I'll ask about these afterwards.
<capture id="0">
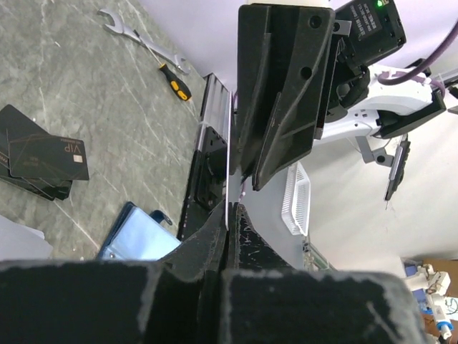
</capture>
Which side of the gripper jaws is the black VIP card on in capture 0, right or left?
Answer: left
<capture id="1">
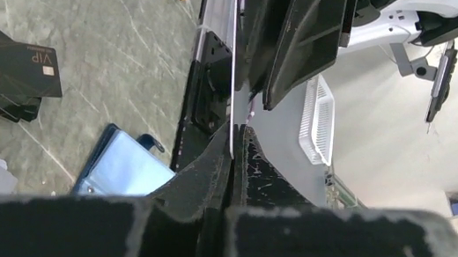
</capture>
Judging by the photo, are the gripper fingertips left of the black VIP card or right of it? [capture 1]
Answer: right
